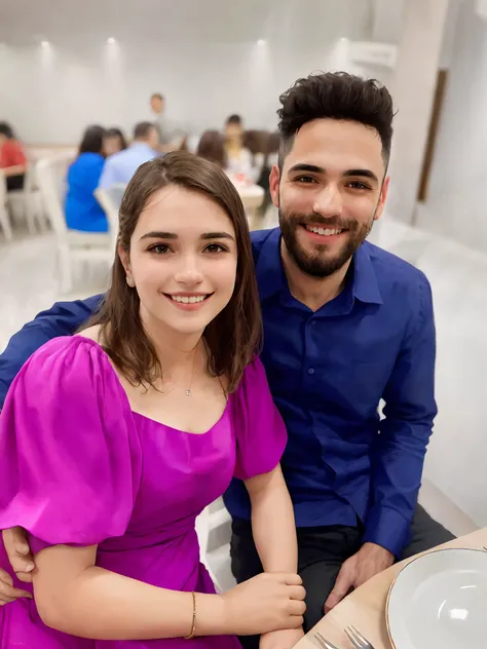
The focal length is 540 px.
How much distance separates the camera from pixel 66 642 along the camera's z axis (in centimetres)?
87

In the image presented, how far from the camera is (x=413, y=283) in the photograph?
127 centimetres

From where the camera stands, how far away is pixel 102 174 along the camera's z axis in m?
2.42

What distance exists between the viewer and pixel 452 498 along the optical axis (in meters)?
2.06

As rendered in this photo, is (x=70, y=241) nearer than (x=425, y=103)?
No

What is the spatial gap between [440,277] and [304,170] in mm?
1227

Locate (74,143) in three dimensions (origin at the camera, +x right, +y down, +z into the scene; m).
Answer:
(-0.72, -0.77, 2.29)

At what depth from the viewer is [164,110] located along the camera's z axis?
229cm

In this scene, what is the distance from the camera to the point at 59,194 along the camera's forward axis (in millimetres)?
2506

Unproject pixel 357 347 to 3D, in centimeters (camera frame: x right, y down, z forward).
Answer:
(26, 5, 121)

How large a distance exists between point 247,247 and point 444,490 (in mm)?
1598

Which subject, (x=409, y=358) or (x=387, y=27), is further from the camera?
(x=387, y=27)

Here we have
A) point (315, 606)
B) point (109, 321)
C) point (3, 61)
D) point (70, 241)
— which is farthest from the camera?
point (70, 241)

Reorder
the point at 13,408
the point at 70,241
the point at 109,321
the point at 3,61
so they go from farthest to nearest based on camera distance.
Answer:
the point at 70,241
the point at 3,61
the point at 109,321
the point at 13,408

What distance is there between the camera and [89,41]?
2.15 meters

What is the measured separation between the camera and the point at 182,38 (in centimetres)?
217

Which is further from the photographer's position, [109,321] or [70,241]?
[70,241]

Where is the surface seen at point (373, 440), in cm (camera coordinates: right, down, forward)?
(33, 29, 136)

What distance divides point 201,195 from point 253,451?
502mm

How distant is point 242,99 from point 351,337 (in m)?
1.54

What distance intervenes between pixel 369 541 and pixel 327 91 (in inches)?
38.1

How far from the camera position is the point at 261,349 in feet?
3.75

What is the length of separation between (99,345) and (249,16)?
1917 mm
